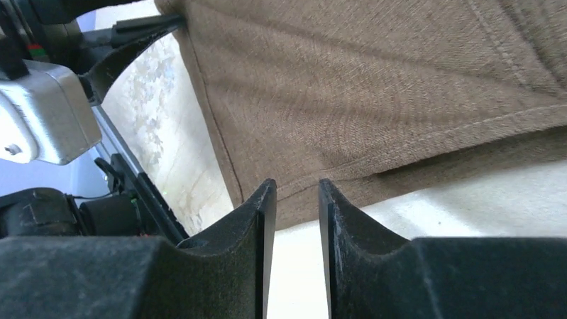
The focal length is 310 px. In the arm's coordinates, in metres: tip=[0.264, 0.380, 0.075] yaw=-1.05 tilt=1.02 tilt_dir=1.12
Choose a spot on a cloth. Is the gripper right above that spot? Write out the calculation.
Cloth: pixel (395, 86)
Where the gripper would land: (352, 171)
Offset right in the image ≈ 0.023 m
Offset up in the image ≈ 0.049 m
Image right, in the arm's axes = (cos(yaw), sin(yaw)) = (cos(-1.05), sin(-1.05)) = (0.498, -0.867)
Image up, in the arm's axes = (-sin(yaw), cos(yaw)) = (0.867, 0.498)
Move = offset right * image right + offset up * image up = 0.023 * (0.498, -0.867) + 0.049 * (0.867, 0.498) = (0.054, 0.004) m
New position = tip + move = (0.264, 0.380) + (0.054, 0.004) = (0.318, 0.384) m
Length of the move = sqrt(0.054^2 + 0.004^2) = 0.054 m
Lined up (within 0.02 m)? 0.054 >= 0.02, so no
